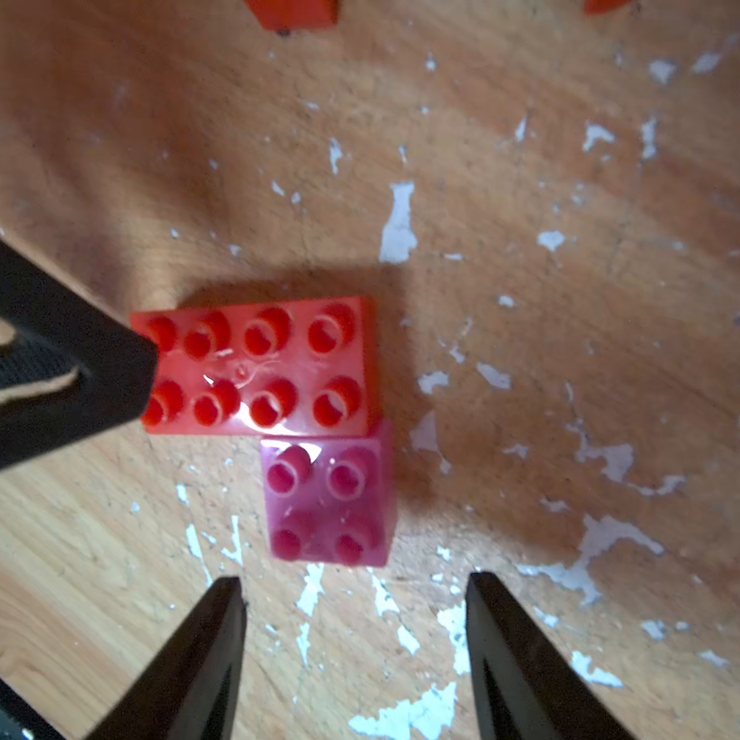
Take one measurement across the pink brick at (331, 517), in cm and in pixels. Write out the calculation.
True size ≈ 2.9 cm
Edges: (324, 440), (336, 563)
Size in pixels = √((336 - 324)² + (563 - 440)²) = 124 px
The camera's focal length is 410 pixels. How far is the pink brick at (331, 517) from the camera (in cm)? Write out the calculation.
Distance from the camera = focal length · true size / size in pixels = 410 · 2.9 / 124 = 9.6 cm
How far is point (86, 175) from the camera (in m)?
0.131
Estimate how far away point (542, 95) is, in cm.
9.9
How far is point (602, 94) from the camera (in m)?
0.096
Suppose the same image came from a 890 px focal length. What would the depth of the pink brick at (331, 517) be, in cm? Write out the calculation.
Distance from the camera = focal length · true size / size in pixels = 890 · 2.9 / 124 = 20.8 cm
